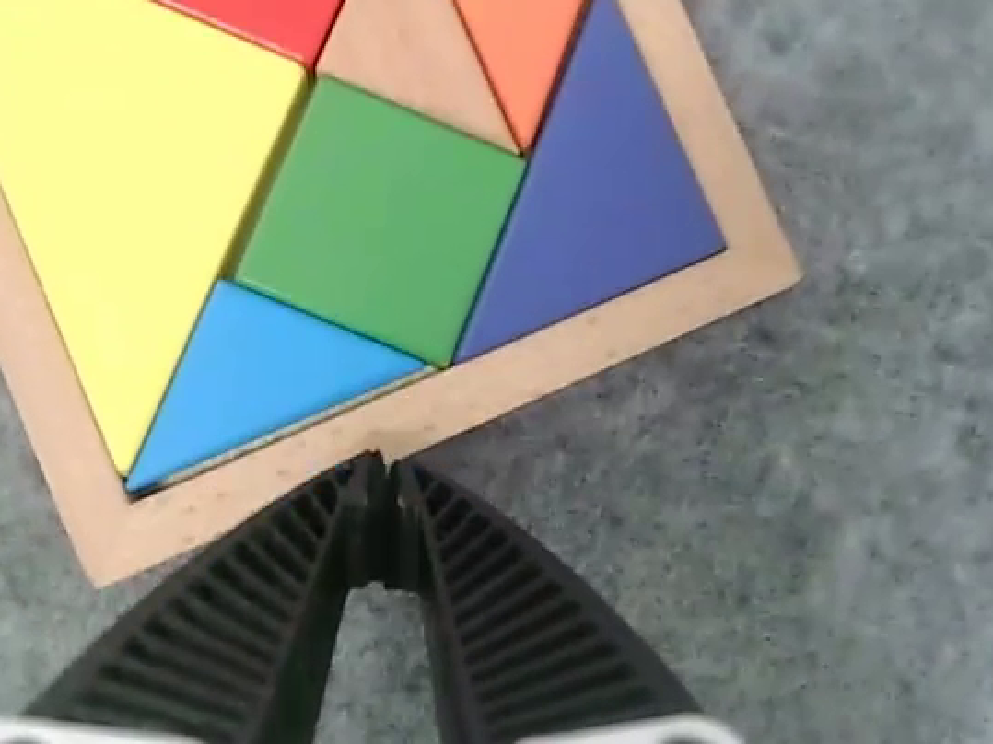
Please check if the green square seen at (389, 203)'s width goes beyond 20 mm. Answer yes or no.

yes

